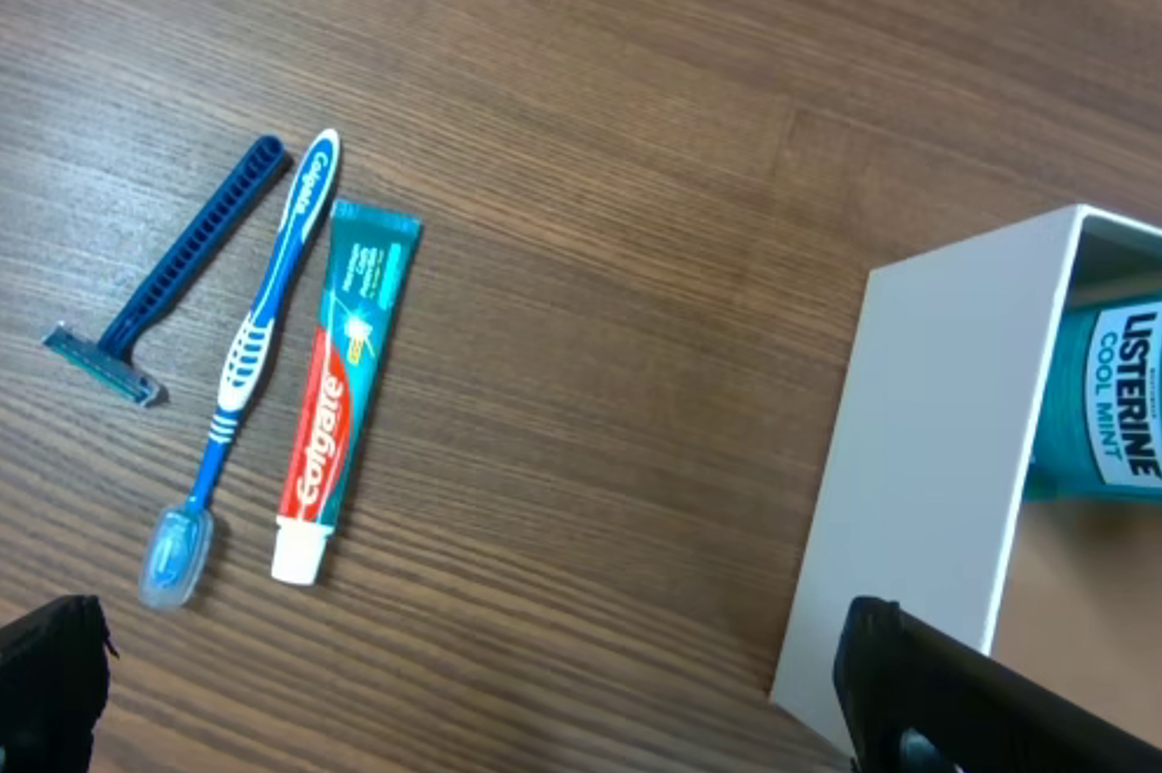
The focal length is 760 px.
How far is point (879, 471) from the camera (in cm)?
27.6
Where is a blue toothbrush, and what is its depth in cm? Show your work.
Location: (186, 525)
Edge pixels: (159, 607), (319, 134)
Apparent span = sqrt((319 - 159)^2 + (607 - 134)^2) = 499 px
True span: about 18.5 cm
Distance from the camera = focal length * true span / apparent span = 760 * 18.5 / 499 = 28.2 cm
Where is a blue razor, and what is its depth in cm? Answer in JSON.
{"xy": [104, 354], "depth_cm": 27.7}
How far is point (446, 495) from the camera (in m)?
0.30
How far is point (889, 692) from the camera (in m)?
0.08
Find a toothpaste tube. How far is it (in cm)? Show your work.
Location: (373, 235)
Edge pixels: (300, 583), (379, 209)
Apparent span = sqrt((379 - 300)^2 + (583 - 209)^2) = 382 px
True span: about 14.3 cm
Distance from the camera = focal length * true span / apparent span = 760 * 14.3 / 382 = 28.5 cm
